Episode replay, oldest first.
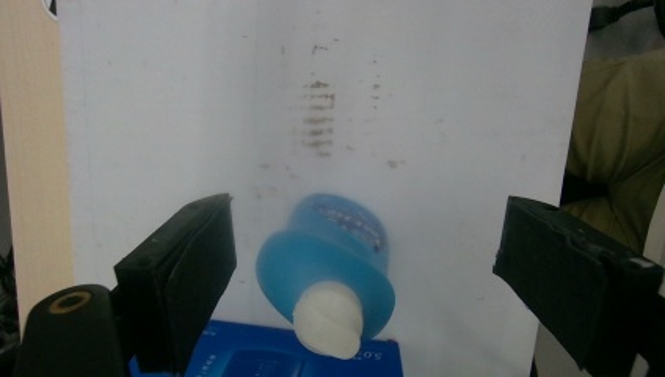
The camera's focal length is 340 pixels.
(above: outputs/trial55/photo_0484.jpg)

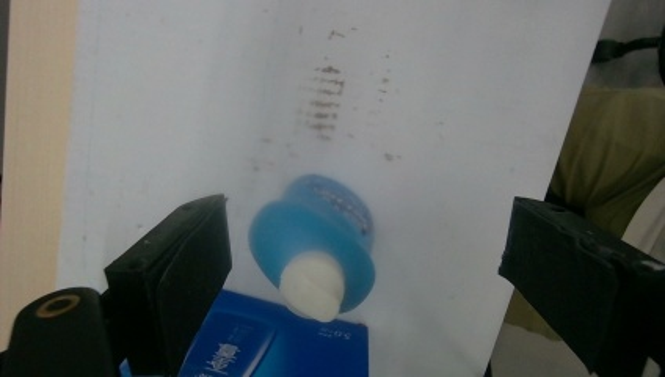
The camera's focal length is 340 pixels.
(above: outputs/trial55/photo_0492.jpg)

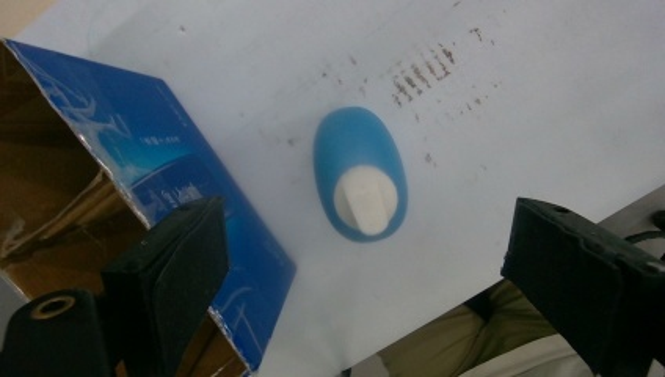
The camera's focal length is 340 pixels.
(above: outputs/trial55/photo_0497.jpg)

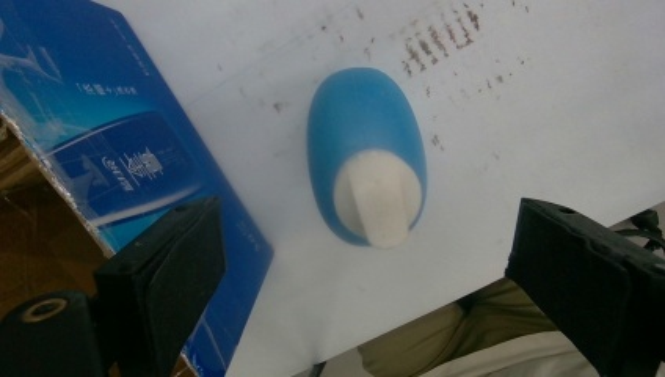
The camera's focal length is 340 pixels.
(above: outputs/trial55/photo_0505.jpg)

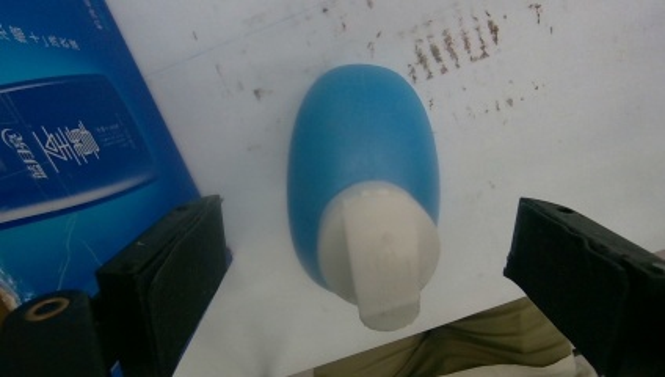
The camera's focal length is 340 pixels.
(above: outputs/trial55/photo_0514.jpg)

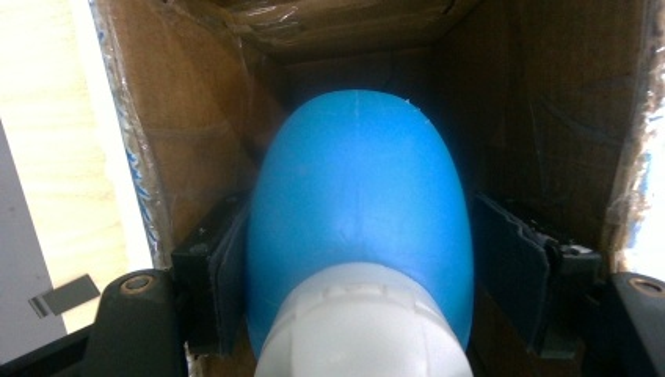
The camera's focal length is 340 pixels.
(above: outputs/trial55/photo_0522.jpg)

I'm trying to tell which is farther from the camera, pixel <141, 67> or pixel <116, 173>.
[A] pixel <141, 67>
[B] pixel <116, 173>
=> [B] pixel <116, 173>
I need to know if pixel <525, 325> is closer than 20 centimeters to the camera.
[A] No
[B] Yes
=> [B] Yes
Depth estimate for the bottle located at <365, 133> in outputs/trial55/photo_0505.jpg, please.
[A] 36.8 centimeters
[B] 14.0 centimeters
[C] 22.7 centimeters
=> [B] 14.0 centimeters
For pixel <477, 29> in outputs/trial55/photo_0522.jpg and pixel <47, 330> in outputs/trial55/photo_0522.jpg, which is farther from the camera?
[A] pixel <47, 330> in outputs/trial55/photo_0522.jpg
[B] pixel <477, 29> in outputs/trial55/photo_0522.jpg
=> [A] pixel <47, 330> in outputs/trial55/photo_0522.jpg
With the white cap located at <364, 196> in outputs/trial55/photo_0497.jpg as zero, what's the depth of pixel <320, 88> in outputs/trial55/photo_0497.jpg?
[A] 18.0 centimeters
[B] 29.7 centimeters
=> [A] 18.0 centimeters
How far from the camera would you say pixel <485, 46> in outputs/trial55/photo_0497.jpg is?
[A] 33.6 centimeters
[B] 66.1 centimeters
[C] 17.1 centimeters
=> [A] 33.6 centimeters
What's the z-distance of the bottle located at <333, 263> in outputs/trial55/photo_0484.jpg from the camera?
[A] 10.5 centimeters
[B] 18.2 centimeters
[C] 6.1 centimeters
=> [B] 18.2 centimeters
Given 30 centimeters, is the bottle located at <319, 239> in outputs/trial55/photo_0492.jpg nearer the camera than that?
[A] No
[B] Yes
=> [B] Yes
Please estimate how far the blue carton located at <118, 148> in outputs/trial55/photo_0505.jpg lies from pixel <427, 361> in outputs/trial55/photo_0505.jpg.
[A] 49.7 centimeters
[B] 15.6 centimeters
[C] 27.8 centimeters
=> [A] 49.7 centimeters
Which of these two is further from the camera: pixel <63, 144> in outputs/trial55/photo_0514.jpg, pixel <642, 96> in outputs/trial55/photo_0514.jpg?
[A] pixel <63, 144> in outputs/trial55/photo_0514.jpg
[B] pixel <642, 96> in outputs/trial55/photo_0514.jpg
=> [B] pixel <642, 96> in outputs/trial55/photo_0514.jpg
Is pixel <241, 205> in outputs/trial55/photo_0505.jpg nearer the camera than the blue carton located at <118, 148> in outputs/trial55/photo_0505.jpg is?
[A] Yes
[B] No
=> [B] No
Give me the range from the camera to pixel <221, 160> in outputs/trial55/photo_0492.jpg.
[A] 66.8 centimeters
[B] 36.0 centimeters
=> [B] 36.0 centimeters
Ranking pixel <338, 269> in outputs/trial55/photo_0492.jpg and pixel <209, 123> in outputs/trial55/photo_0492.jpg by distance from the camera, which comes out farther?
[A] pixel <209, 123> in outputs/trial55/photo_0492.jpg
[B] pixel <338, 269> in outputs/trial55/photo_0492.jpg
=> [A] pixel <209, 123> in outputs/trial55/photo_0492.jpg
